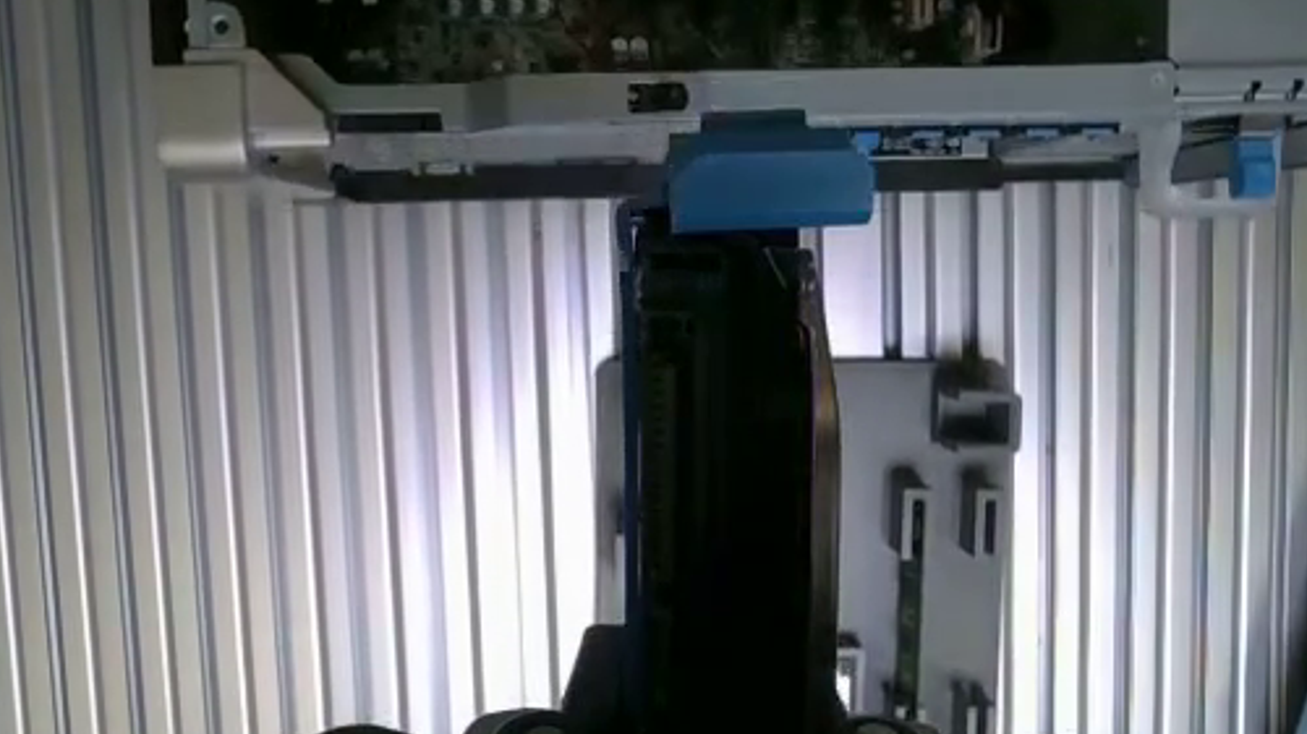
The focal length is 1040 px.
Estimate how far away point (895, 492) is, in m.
0.530
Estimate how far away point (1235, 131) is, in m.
0.364
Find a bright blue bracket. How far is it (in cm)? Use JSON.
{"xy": [754, 171], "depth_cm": 11.8}
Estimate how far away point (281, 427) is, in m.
0.527
